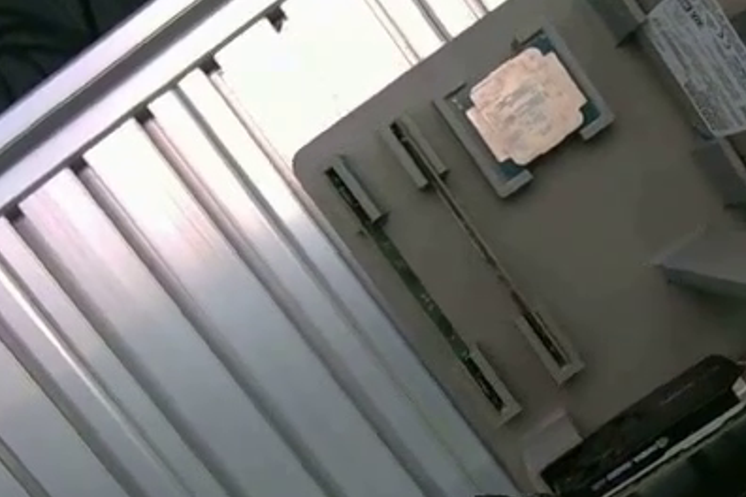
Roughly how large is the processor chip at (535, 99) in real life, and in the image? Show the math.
Actual span: about 4.8 cm
Opposite edges: (483, 137), (569, 76)
Span in pixels = sqrt((569 - 483)^2 + (137 - 76)^2) = 105 px
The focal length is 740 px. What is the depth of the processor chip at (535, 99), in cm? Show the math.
Distance = focal length * actual span / span in pixels = 740 * 4.8 / 105 = 33.8 cm
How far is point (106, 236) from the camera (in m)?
0.360
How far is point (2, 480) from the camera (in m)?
0.369
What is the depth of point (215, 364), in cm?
36.7
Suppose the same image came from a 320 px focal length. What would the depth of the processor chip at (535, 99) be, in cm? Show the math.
Distance = focal length * actual span / span in pixels = 320 * 4.8 / 105 = 14.6 cm
